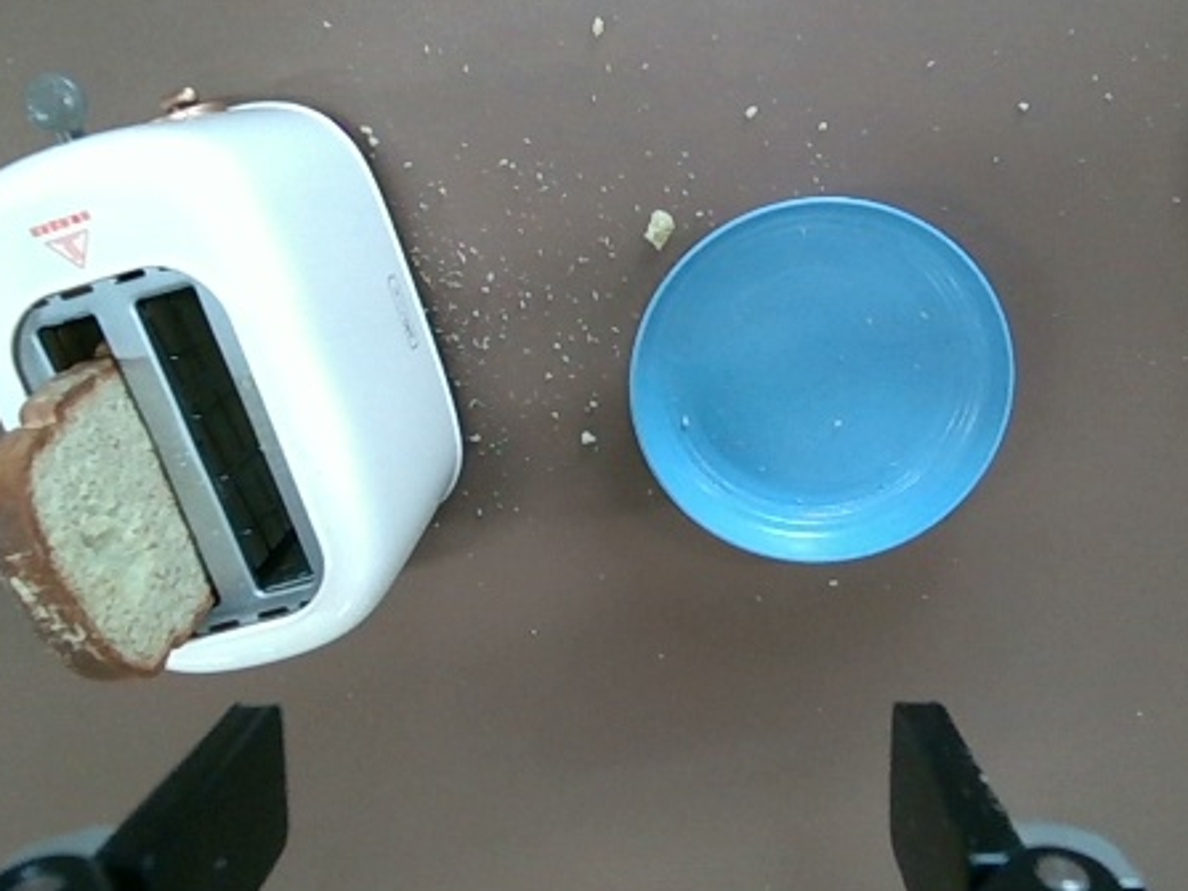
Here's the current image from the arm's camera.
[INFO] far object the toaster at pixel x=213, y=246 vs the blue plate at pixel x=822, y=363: blue plate
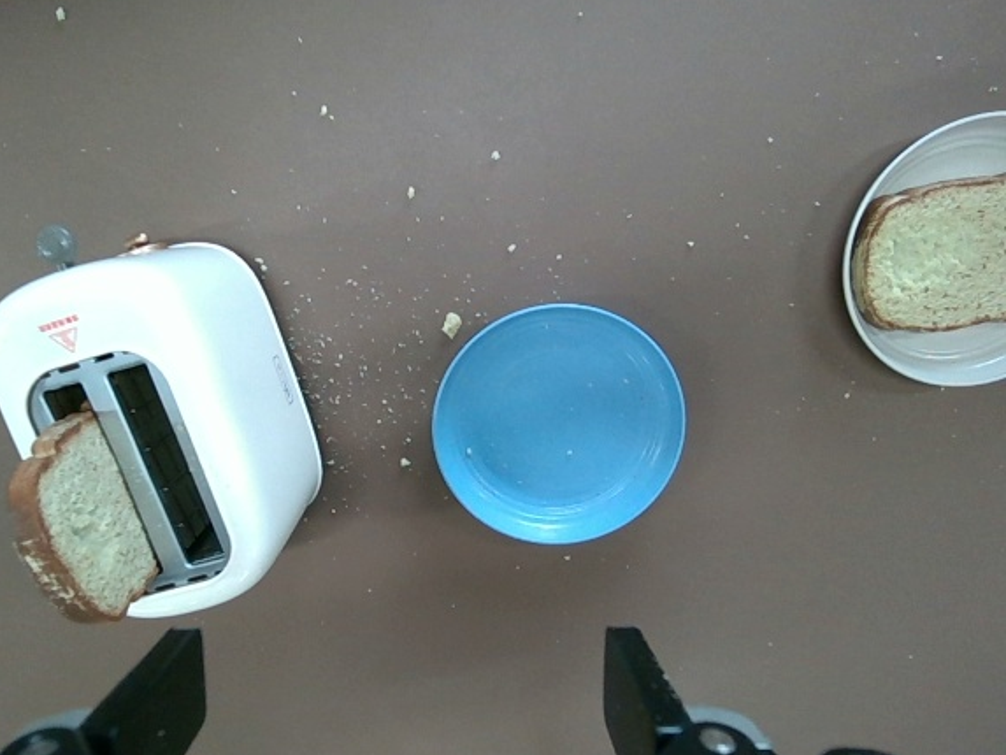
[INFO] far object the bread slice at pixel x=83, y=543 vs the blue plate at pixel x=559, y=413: blue plate
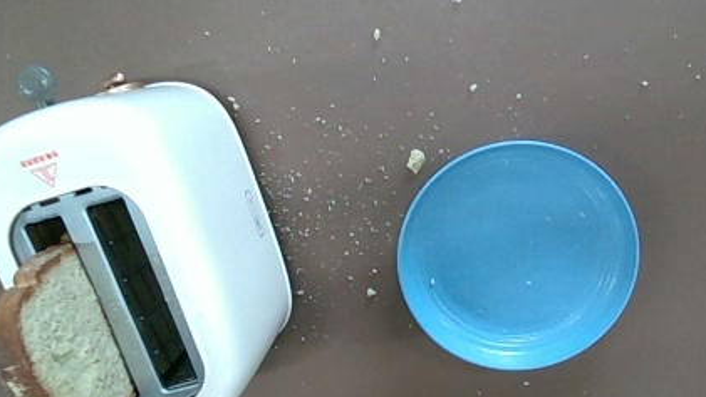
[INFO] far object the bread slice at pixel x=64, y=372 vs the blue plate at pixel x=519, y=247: blue plate
